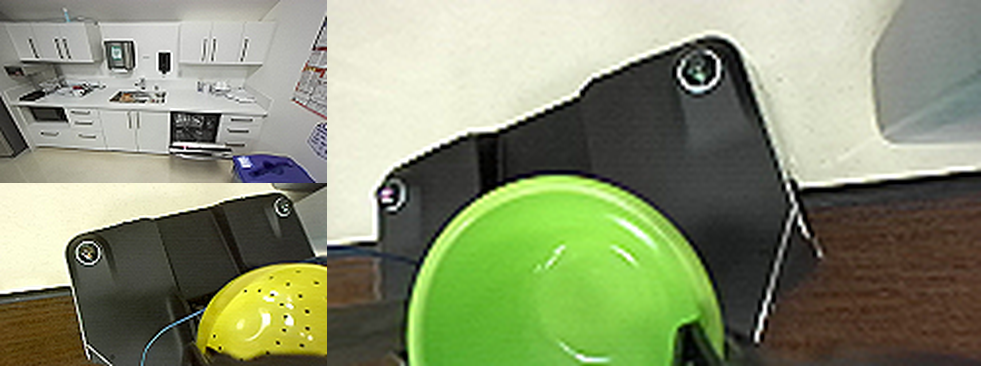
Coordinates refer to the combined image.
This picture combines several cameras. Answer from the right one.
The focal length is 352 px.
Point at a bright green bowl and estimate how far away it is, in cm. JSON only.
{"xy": [562, 282], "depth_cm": 17.3}
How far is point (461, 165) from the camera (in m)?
0.556
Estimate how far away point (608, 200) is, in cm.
16.1
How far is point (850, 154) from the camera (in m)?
0.619
